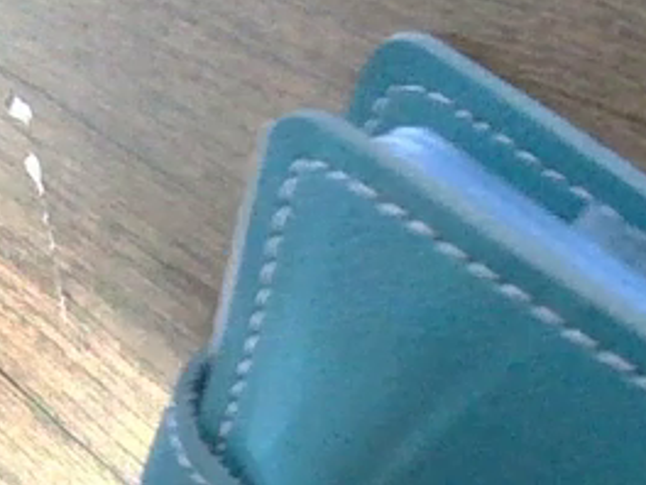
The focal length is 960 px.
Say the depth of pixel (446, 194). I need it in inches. 3.1 inches
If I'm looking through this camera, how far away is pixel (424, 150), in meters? 0.087 meters
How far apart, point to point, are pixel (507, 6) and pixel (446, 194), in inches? 0.8 inches
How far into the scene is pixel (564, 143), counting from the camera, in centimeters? 8.4 centimeters
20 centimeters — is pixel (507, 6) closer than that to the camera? yes
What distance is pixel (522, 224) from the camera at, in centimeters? 8.2 centimeters
